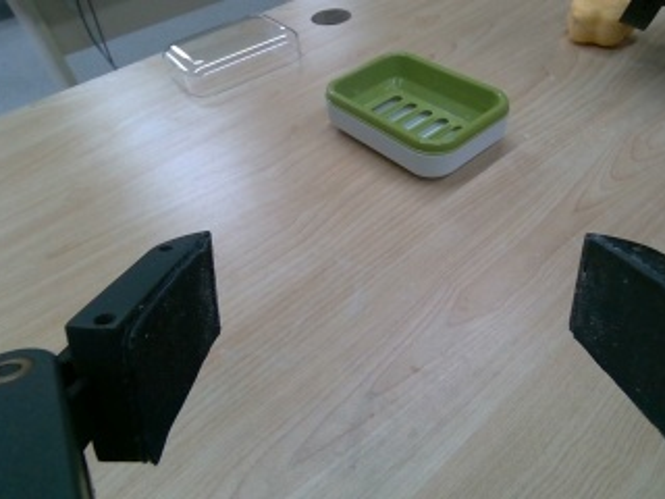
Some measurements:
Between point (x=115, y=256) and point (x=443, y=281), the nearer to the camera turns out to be point (x=443, y=281).
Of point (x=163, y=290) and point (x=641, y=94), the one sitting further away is point (x=641, y=94).
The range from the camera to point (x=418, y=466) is 20.8 cm.
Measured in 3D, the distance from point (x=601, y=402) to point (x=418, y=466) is 9.7 cm.
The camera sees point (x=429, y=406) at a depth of 22.6 cm.
